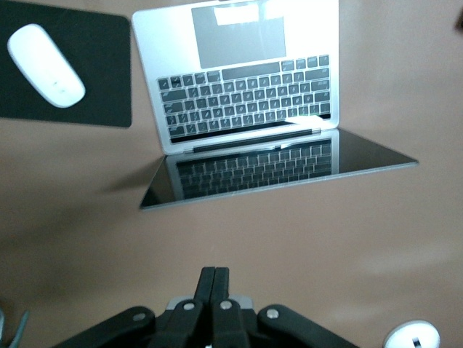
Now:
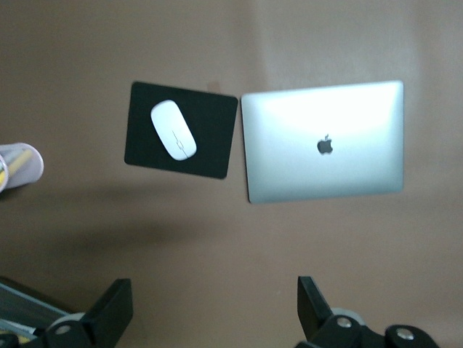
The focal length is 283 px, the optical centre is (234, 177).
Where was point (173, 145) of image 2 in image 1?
[50, 88]
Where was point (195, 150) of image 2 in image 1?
[83, 92]
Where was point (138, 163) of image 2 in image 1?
[11, 115]
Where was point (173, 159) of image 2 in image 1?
[54, 107]
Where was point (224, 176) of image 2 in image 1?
[130, 123]
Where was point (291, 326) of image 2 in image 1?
[229, 279]
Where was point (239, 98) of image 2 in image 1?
[130, 18]
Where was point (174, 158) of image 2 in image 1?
[56, 105]
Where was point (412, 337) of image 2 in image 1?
on the gripper
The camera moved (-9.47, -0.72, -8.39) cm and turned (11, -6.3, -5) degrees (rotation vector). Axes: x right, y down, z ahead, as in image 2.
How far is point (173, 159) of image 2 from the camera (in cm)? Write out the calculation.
Same point in image 1: (54, 107)
Lens distortion: small
Without the rotation = (54, 107) rotated by (-11, 6.3, 5) degrees = (104, 152)
Parallax in x = 104 - 173 = -69 px
Pixels from centre = 104 - 234 = -130 px
Depth = (focal length * move right - pixels from centre * move ahead) / parallax = (283 * (-9.47) - (-130) * (-8.39)) / (-69) = (-2680.01 - 1090.7) / (-69) = -3770.71 / (-69) = 54.6 cm
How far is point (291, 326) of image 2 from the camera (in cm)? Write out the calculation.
Same point in image 1: (229, 279)
Lens distortion: small
Without the rotation = (229, 279) rotated by (-11, 6.3, 5) degrees = (249, 347)
Parallax in x = 249 - 291 = -42 px
Pixels from centre = 249 - 234 = 15 px
Depth = (focal length * move right - pixels from centre * move ahead) / parallax = (283 * (-9.47) - 15 * (-8.39)) / (-42) = (-2680.01 - (-125.85)) / (-42) = -2554.16 / (-42) = 60.8 cm
